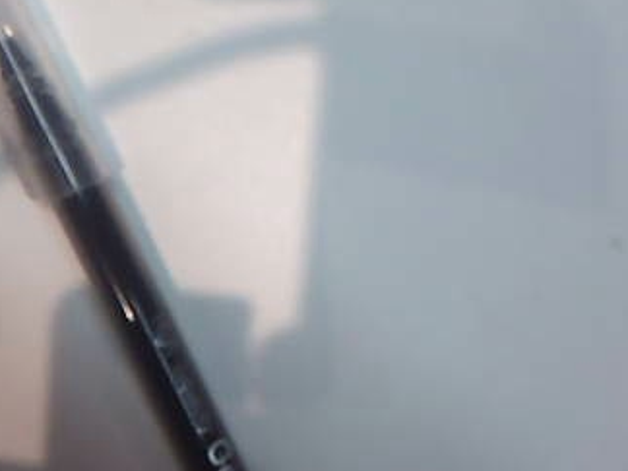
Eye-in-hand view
The surface at column 287, row 66 — depth (centimetres)?
The camera is 11.7 cm from the surface at column 287, row 66.
Determine whether the surface at column 39, row 12 is positioned at a distance of less than 30 cm from the camera. Yes or no?
Yes
Depth of the surface at column 266, row 84 from the viewer (centimetres)?
The surface at column 266, row 84 sits about 11.8 cm away.
Could you work out the distance between the surface at column 266, row 84 and the surface at column 39, row 12 (centimetres)?
It's about 3.5 cm.
